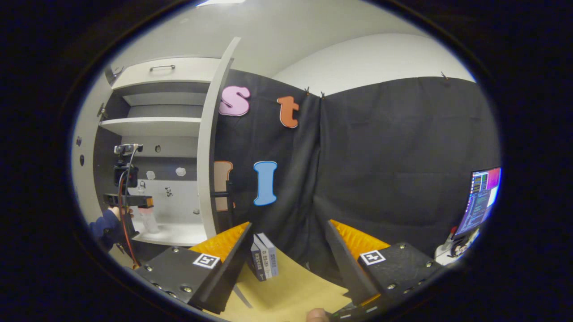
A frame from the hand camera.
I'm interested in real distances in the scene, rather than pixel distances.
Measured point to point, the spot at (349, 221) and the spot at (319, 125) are 79.8 centimeters apart.
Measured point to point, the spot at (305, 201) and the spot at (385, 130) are 76.5 centimeters apart.
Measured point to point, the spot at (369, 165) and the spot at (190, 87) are 96.8 centimeters apart.
